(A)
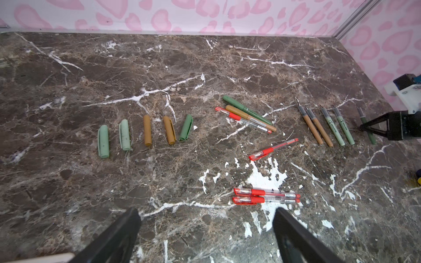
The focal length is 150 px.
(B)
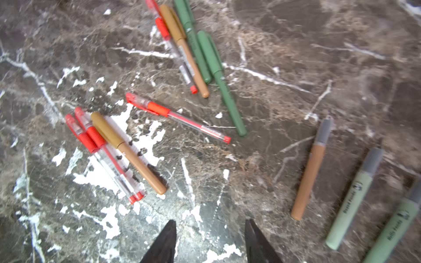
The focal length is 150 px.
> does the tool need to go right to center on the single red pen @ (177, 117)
nope
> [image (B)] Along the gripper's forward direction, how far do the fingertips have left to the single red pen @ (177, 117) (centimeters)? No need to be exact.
11 centimetres
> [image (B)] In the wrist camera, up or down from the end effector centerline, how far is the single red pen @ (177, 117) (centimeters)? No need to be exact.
up: 2 centimetres
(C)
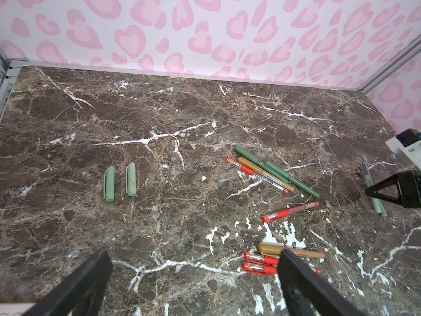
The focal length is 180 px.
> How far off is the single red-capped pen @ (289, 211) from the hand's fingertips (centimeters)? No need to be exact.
34 centimetres
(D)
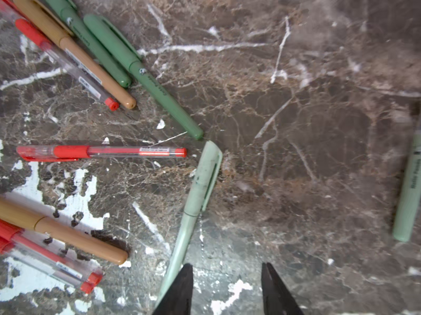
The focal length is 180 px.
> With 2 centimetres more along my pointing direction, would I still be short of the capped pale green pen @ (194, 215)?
yep
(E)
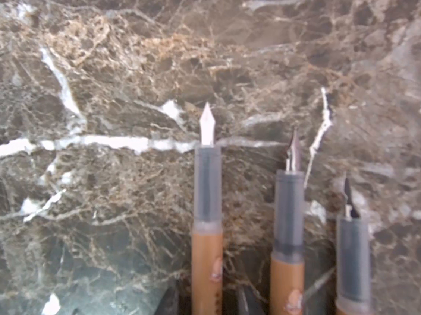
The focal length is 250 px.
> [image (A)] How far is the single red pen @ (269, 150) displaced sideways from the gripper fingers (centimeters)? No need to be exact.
right: 15 centimetres
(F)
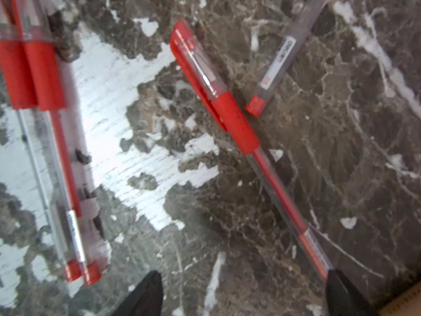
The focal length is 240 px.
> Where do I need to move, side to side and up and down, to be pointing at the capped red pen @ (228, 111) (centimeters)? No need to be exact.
left: 1 centimetre / up: 4 centimetres
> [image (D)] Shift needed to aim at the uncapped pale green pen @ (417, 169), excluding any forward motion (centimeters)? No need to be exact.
right: 14 centimetres / up: 2 centimetres
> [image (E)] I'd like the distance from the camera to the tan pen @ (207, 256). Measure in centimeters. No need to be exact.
9 centimetres
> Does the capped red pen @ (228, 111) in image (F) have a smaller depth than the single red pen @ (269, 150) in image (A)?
yep
